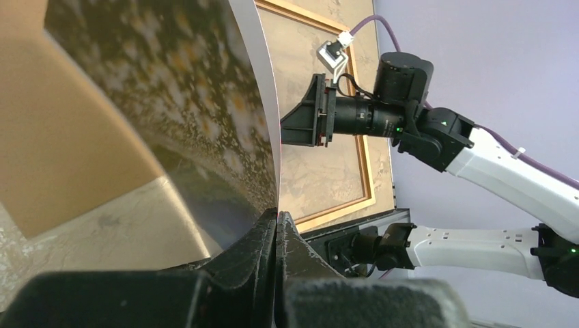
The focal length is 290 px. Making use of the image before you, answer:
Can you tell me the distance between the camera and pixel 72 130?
31.8 centimetres

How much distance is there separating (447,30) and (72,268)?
942 mm

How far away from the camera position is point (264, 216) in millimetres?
128

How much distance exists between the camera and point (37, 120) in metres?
0.298

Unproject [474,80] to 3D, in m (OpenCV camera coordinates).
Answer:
(0.464, -0.222, 0.748)

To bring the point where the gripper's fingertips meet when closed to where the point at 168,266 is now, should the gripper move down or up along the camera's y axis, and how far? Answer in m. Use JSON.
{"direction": "down", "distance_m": 0.106}

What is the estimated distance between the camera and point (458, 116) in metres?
0.388

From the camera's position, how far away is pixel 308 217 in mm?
574

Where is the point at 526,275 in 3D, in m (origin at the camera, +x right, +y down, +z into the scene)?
(0.336, 0.157, 0.420)

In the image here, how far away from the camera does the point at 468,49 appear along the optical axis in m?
0.756

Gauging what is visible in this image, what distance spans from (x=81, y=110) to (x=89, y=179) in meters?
0.078

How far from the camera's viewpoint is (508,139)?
70.1cm

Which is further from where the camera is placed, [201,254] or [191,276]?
[201,254]

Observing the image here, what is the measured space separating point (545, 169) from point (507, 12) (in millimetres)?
533

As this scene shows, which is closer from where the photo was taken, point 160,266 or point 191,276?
point 191,276

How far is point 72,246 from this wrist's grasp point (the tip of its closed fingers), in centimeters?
28.8

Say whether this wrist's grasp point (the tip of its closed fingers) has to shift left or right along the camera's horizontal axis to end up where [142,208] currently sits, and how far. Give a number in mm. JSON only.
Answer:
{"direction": "left", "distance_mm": 182}

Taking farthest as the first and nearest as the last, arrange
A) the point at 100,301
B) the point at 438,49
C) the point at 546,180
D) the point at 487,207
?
the point at 438,49, the point at 487,207, the point at 546,180, the point at 100,301

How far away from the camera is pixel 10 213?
0.280 metres

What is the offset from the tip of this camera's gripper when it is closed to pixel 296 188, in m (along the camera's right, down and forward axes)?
(0.013, 0.018, 0.411)

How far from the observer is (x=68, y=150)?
314 mm

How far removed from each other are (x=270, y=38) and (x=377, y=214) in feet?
1.669

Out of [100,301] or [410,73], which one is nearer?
[100,301]

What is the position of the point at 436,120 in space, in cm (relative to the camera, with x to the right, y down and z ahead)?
(18.6, -6.0, 38.1)

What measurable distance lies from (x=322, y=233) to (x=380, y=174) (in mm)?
283

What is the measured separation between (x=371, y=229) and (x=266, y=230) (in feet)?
2.186

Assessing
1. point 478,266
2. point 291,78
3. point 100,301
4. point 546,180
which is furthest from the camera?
point 291,78
